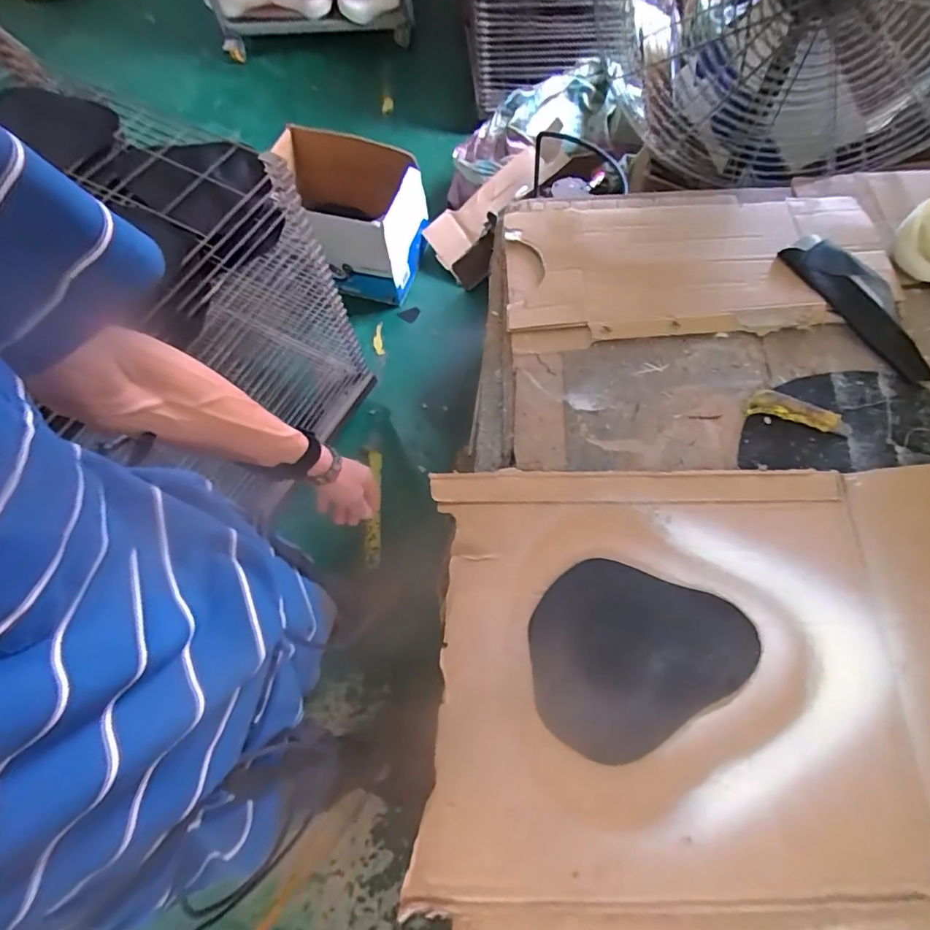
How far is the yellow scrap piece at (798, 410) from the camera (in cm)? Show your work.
Edges: (746, 408), (851, 429)
Physical span ≈ 15.1 cm
Apparent span = sqrt((851 - 746)^2 + (429 - 408)^2) = 107 px
Focal length ≈ 520 px
Depth = focal length * physical span / apparent span = 520 * 15.1 / 107 = 73.4 cm
